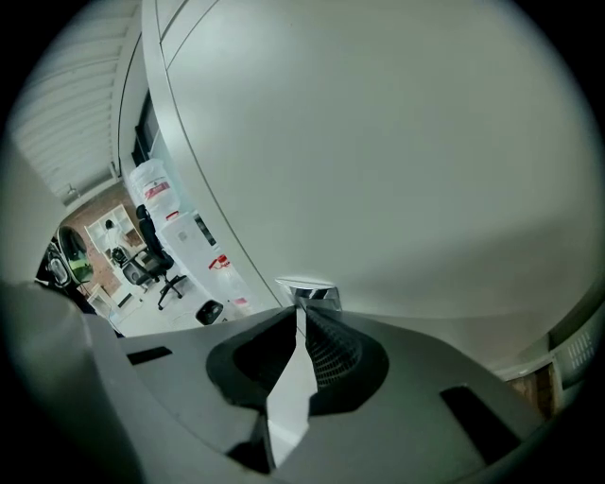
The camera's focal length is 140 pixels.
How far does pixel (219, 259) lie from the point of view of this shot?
approximately 86 centimeters

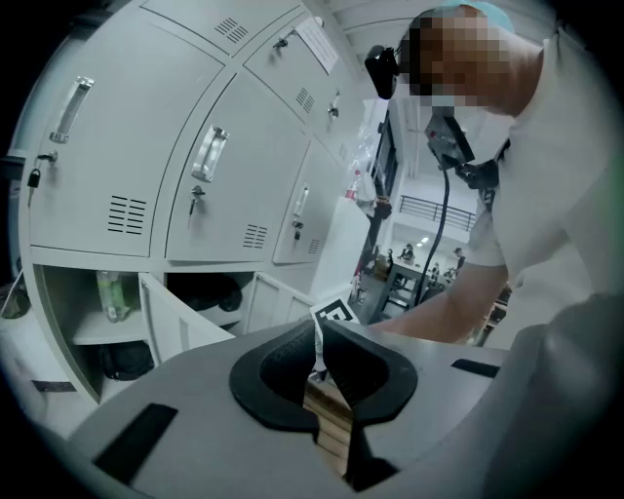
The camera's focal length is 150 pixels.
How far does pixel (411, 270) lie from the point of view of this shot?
approximately 128 centimeters

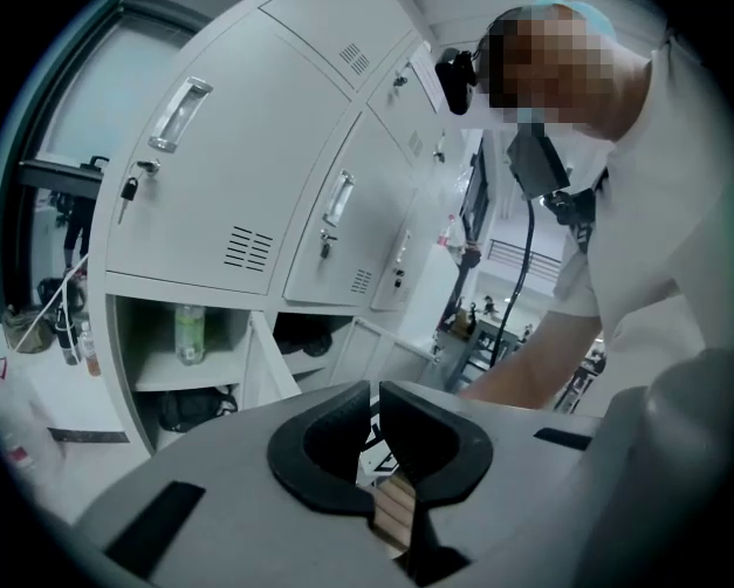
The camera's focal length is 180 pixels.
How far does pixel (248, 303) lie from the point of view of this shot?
approximately 28 centimeters

